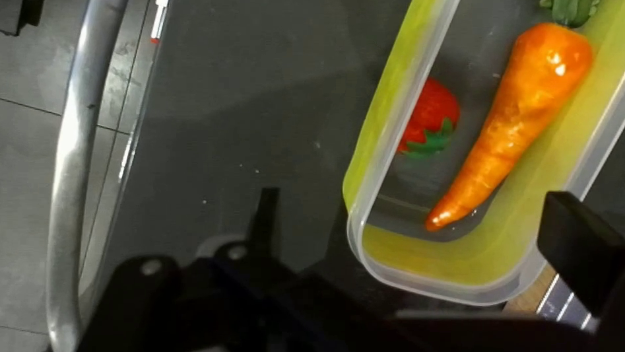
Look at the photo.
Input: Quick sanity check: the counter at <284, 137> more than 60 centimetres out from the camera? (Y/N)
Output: N
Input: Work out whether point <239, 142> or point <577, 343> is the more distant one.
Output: point <239, 142>
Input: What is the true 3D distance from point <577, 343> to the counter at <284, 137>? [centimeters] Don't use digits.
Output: twenty-two centimetres
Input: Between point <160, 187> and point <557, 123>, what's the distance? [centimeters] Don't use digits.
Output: twenty-four centimetres
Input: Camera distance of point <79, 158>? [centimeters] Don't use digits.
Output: thirty-six centimetres
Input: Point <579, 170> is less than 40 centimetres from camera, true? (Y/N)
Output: Y
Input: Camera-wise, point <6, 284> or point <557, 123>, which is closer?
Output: point <557, 123>
